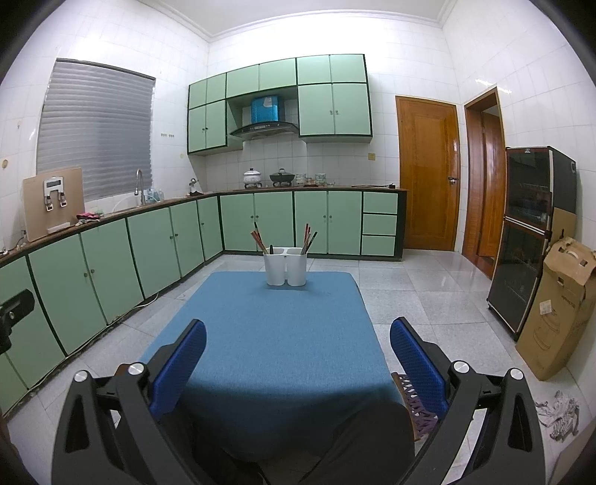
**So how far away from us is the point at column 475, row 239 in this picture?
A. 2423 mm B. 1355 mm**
A

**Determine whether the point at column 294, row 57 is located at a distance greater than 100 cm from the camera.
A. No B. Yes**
B

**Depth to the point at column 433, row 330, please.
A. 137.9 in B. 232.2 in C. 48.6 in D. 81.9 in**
C

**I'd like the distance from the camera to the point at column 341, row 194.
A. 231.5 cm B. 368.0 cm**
A

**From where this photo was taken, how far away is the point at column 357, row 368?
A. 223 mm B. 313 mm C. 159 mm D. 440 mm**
D

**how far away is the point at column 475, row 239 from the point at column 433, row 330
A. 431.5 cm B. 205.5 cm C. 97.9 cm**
B

